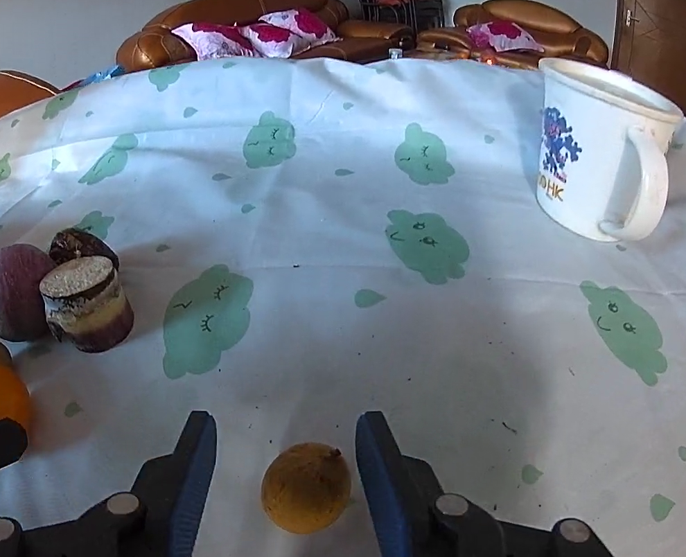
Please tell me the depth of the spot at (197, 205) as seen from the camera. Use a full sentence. The spot at (197, 205) has a depth from the camera of 261 millimetres.
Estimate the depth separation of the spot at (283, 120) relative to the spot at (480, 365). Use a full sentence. The depth offset of the spot at (283, 120) relative to the spot at (480, 365) is 170 millimetres.
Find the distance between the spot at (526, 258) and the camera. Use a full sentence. The depth of the spot at (526, 258) is 221 millimetres.
